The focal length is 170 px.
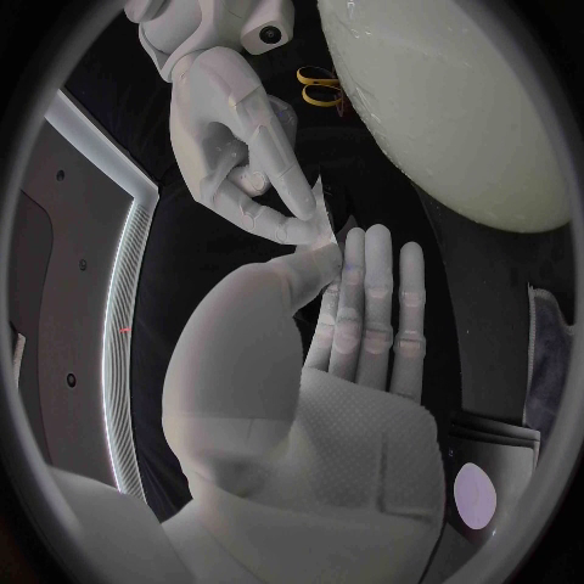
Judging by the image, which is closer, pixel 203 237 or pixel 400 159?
pixel 400 159

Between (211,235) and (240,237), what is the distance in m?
0.198

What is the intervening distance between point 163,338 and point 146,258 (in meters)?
0.600

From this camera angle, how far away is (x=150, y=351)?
2.539 ft

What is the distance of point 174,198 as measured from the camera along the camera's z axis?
3.144 ft

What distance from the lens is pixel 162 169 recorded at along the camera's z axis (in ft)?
3.070

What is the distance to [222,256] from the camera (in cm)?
71.5

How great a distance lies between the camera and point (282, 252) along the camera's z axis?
62.8cm

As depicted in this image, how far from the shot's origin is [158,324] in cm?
78.4

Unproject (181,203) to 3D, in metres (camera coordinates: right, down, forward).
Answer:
(-0.762, -0.484, 0.912)

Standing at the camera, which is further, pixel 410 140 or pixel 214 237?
pixel 214 237

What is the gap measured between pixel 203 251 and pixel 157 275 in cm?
45.2

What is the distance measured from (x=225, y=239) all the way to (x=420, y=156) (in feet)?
2.603

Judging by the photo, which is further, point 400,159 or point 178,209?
point 178,209

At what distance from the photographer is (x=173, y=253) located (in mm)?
844

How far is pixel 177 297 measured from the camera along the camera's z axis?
0.767m

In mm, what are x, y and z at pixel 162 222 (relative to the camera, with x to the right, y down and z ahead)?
(-980, -422, 960)
